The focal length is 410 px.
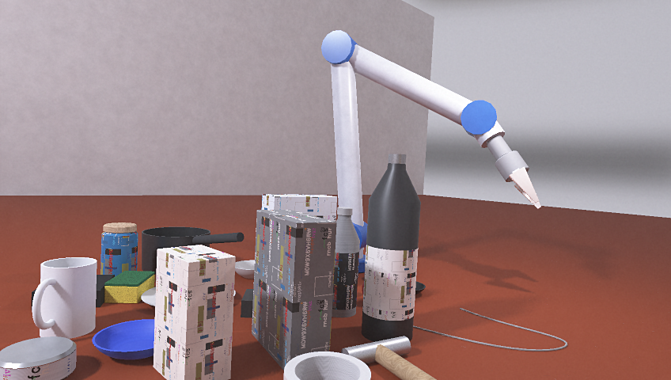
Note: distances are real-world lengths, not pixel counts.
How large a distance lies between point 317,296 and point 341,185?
61.1 cm

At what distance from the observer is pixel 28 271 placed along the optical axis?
3.212ft

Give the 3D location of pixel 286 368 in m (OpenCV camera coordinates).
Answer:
(-0.056, 0.205, 0.475)

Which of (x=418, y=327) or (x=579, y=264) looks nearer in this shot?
(x=418, y=327)

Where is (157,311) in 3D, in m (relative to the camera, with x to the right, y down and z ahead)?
(-0.237, 0.161, 0.548)

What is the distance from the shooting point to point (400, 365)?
55.3 centimetres

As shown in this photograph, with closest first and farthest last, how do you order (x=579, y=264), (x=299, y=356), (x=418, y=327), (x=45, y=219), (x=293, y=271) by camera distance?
(x=299, y=356) → (x=293, y=271) → (x=418, y=327) → (x=579, y=264) → (x=45, y=219)

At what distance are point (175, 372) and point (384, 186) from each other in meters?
0.401

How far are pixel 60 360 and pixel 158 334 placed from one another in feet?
0.366

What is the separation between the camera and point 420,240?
5.791ft

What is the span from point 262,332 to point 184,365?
16.5cm

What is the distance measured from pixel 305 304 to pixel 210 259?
5.56 inches

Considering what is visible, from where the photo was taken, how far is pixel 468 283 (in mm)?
1083

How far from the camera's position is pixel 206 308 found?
1.659ft

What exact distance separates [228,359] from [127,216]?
173.2 cm

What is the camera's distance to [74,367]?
0.532 m

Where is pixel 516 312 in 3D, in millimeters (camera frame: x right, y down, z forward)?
(382, 258, 871)

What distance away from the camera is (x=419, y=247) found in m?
1.590

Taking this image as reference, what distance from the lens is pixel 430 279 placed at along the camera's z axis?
1.112m

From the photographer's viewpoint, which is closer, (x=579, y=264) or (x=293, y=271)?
(x=293, y=271)

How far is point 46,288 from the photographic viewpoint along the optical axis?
2.044 ft

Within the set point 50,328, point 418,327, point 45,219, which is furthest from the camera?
point 45,219
